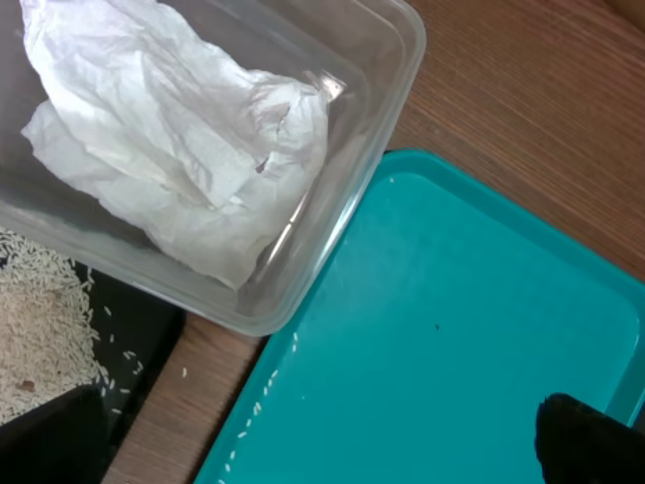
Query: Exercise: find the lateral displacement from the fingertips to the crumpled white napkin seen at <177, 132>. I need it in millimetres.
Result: Left 81 millimetres.
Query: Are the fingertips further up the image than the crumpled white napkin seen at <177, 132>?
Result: No.
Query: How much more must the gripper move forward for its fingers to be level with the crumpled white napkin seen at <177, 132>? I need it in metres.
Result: 0.182 metres.
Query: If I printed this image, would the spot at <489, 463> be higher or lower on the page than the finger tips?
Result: Lower.
